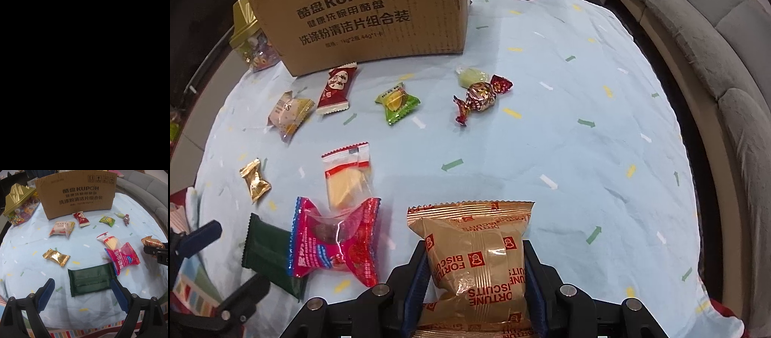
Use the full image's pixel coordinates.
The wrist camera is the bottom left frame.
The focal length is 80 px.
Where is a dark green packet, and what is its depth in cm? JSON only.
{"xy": [90, 279], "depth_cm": 14.3}
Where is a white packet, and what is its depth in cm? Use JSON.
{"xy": [61, 228], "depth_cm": 17.6}
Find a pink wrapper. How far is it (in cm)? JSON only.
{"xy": [121, 257], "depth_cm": 13.5}
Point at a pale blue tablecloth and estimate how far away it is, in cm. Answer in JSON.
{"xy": [23, 252], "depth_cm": 18.2}
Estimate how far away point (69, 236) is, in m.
0.19
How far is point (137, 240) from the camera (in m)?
0.18
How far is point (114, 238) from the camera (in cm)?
17.6
